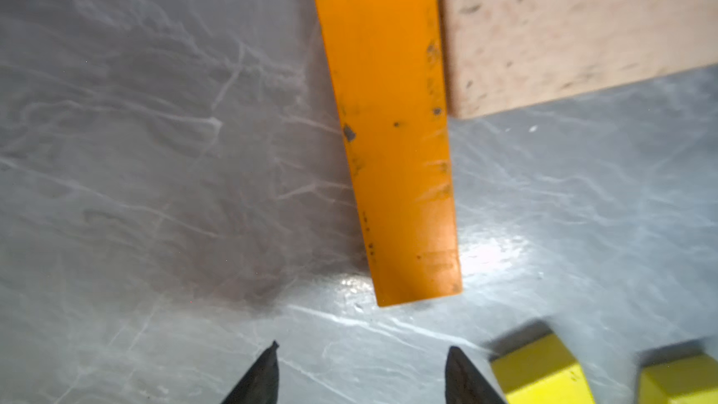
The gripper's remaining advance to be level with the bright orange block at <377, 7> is 1.6 centimeters.
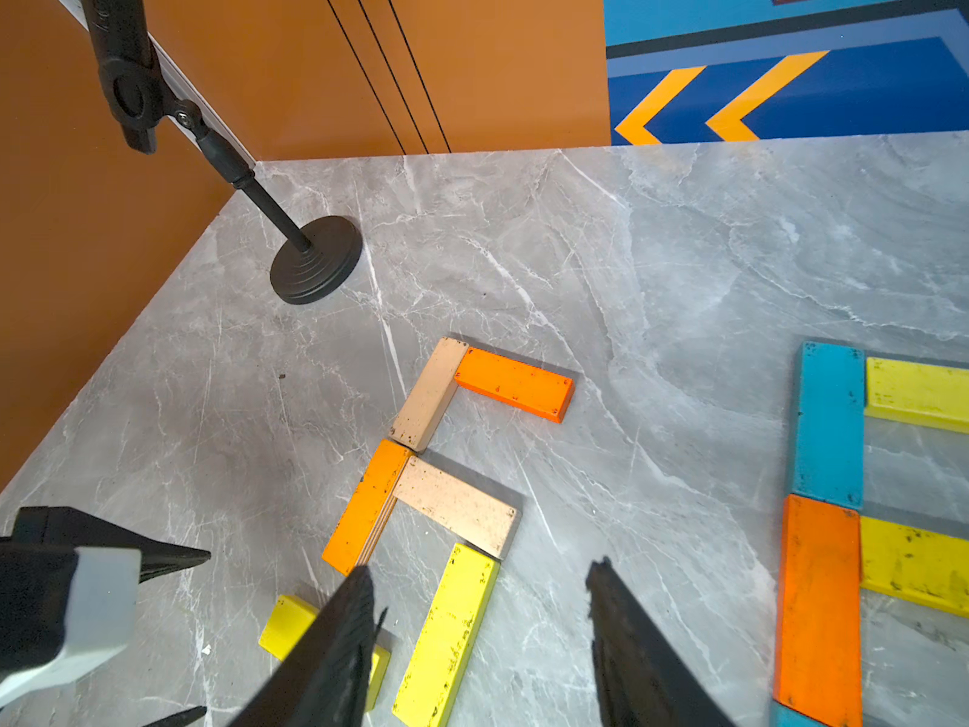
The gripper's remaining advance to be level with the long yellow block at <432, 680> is 6.6 centimeters.
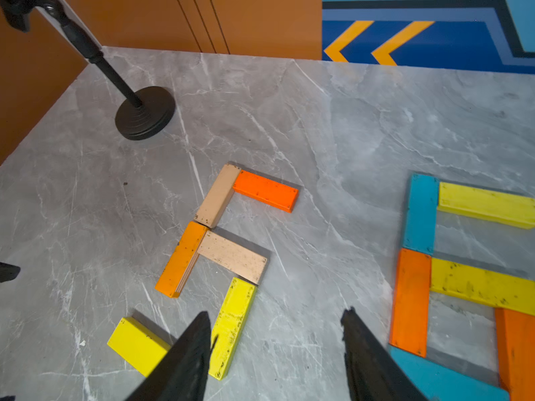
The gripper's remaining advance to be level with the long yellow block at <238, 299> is 11.4 centimeters.
